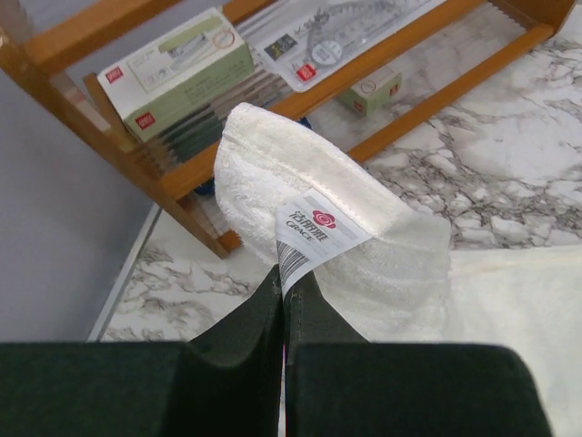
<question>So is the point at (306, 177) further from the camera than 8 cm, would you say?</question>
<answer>yes</answer>
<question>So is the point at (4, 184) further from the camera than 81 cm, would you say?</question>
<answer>no</answer>
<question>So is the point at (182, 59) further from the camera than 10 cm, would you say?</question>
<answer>yes</answer>
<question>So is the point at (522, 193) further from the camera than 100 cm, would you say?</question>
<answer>no</answer>
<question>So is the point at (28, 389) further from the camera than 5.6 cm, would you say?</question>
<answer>no</answer>
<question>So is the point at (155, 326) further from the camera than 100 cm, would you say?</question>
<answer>no</answer>
